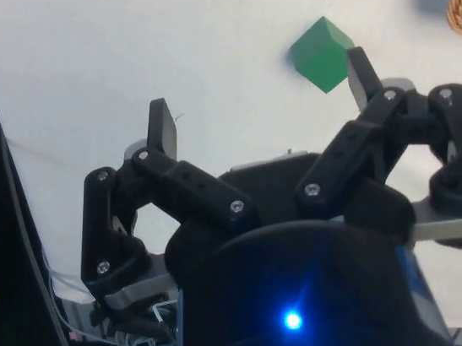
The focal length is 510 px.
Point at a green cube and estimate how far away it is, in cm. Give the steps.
Location: (323, 52)
Endpoints: (304, 76), (346, 34)
Span in pixels = √((346 − 304)² + (76 − 34)²) = 59 px
Real span ≈ 6.4 cm
Depth = focal length × real span / span in pixels = 510 × 6.4 / 59 = 55.3 cm
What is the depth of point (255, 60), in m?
0.599
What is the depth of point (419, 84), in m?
0.616
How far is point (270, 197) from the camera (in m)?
0.144
